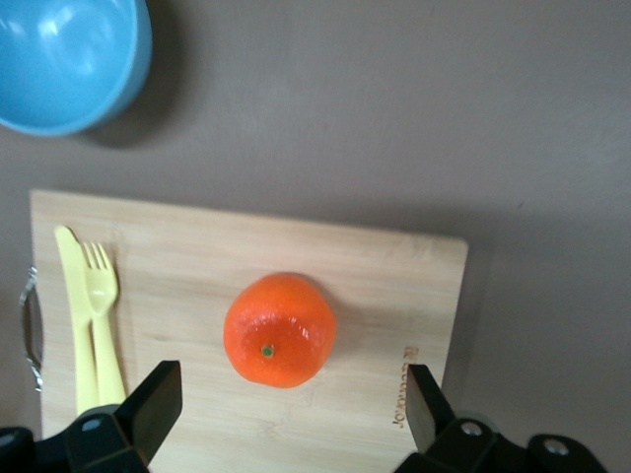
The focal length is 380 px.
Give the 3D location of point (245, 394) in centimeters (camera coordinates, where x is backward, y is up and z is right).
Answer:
(-30.8, -12.5, -5.9)

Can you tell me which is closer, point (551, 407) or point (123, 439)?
point (123, 439)

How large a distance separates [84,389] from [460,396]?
1.015 ft

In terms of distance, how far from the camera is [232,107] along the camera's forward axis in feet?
0.916

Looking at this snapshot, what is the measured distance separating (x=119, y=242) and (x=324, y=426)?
0.217 meters

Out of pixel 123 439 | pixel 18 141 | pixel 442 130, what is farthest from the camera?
pixel 18 141

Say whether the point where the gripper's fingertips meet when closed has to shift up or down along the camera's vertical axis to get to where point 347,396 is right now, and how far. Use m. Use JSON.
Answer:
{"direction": "down", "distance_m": 0.061}

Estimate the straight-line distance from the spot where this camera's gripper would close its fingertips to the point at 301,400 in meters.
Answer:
0.155

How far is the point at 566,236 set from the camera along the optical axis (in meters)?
0.276

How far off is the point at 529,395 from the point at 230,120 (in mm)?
315

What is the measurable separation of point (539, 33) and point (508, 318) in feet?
0.665

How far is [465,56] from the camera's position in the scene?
260mm

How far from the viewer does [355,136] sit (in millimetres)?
276

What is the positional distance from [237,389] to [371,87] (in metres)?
0.254

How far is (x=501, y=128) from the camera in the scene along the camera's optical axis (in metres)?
0.267

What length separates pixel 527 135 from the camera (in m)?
0.266

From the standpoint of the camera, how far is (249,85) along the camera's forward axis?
275 mm

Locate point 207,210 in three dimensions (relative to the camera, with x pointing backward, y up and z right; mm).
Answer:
(-283, 22, -82)

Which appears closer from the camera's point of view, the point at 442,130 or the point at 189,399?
the point at 442,130

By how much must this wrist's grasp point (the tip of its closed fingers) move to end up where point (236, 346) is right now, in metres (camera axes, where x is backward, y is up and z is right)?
(-0.079, -0.005, -0.042)

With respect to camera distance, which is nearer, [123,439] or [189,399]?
[123,439]

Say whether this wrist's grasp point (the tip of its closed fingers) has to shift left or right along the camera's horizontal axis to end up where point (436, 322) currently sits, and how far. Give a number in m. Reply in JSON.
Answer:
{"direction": "right", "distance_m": 0.097}

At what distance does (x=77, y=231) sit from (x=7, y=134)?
0.095 m

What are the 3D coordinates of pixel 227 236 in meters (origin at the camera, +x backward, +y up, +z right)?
(-0.283, 0.003, -0.068)

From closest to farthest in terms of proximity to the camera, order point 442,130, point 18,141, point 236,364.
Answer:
point 236,364 → point 442,130 → point 18,141

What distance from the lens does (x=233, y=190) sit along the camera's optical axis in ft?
0.951

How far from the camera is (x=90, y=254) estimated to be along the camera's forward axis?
29.3cm
